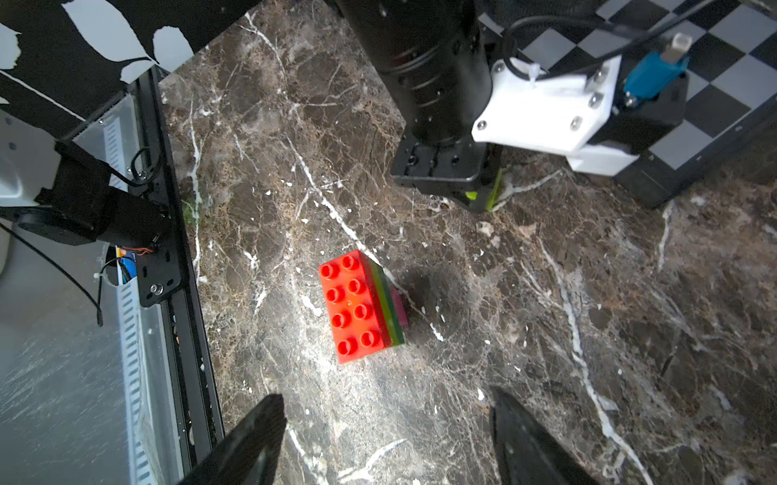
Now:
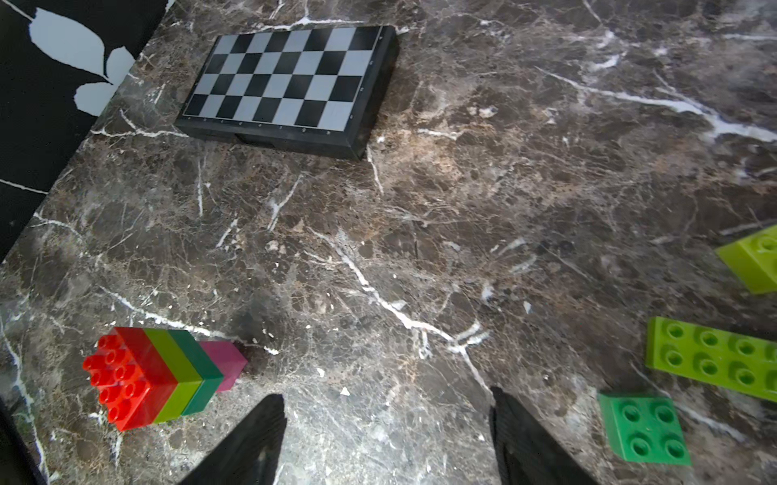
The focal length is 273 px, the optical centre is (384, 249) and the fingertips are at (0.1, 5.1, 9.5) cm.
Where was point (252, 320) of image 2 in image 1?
[428, 288]
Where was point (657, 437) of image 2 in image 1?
out of view
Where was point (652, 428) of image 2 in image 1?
out of view
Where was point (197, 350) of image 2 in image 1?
[389, 299]
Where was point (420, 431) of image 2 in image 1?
out of view
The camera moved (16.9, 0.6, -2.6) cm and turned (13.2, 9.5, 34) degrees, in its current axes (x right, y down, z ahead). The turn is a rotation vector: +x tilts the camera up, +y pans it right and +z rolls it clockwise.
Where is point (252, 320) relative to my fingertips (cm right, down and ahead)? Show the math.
Same point in image 1: (428, 288)
Lens distortion: small
With the camera's turn undone = (428, 288) rotated by (-13.2, -9.5, -34) degrees = (419, 331)
Disparity in x = 419 - 252 = 167 px
Pixels from centre = 419 - 384 = 35 px
Depth = (focal length · move right - pixels from centre · move ahead) / disparity = (273 · 16.9 - 35 · (-2.6)) / 167 = (4613.7 - (-91)) / 167 = 4704.7 / 167 = 28.2 cm
Right of the camera ≈ -13.7 cm
Down from the camera ≈ 6.9 cm
Offset = (right, down, depth) - fingertips = (-13.7, 6.9, 28.2) - (0.1, 5.1, 9.5) = (-13.8, 1.8, 18.7) cm
Between the fingers? no
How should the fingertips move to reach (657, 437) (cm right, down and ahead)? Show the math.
Same point in image 1: out of view, so can't triangulate
Estimated depth ≈ 15.8 cm
Right of the camera ≈ 15.9 cm
Down from the camera ≈ 10.2 cm
Offset = (right, down, depth) - fingertips = (15.9, 10.2, 15.8) - (0.1, 5.1, 9.5) = (15.8, 5.1, 6.3) cm
Between the fingers? no
